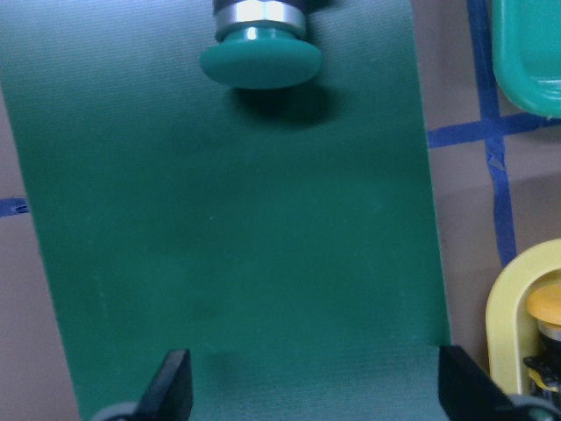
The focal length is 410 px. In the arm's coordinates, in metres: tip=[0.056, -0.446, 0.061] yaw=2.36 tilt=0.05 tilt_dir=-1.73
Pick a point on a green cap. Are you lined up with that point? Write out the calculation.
Green cap: at (260, 57)
Where the gripper would land: (312, 357)
Offset right in the image ≈ -0.015 m
Offset up in the image ≈ 0.106 m
Image right, in the arm's axes = (cos(yaw), sin(yaw)) = (cos(2.36), sin(2.36)) = (-0.710, 0.704)
Image up, in the arm's axes = (-sin(yaw), cos(yaw)) = (-0.704, -0.710)
Move = offset right × image right + offset up × image up = -0.015 × (-0.710, 0.704) + 0.106 × (-0.704, -0.710) = (-0.064, -0.086) m
New position = tip + move = (0.056, -0.446) + (-0.064, -0.086) = (-0.008, -0.532) m
Distance to move = √((-0.064)² + (-0.086)²) = 0.107 m
Lined up (within 0.02 m)? 0.107 ≥ 0.02, so no
